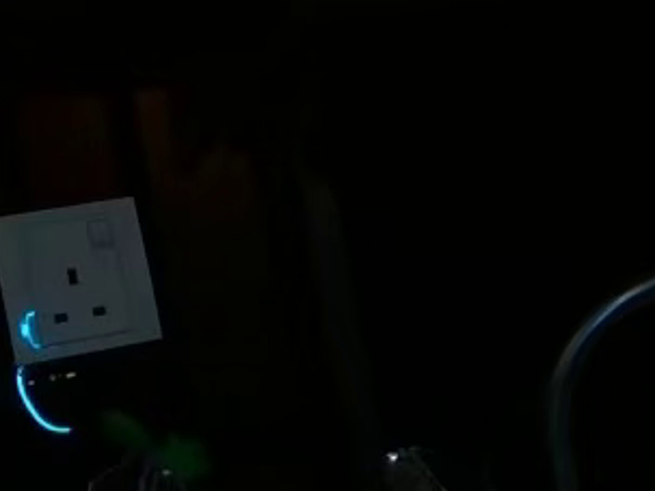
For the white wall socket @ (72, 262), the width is 8.3 cm.
